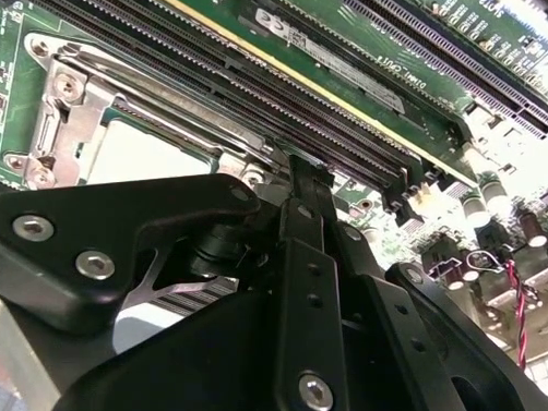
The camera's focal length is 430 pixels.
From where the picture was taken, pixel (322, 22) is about 12.4 cm away.
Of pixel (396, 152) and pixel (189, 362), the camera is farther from pixel (396, 152).
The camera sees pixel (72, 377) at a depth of 6.3 cm.
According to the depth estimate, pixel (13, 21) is 13.1 cm from the camera.
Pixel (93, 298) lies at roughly 6.7 cm from the camera.
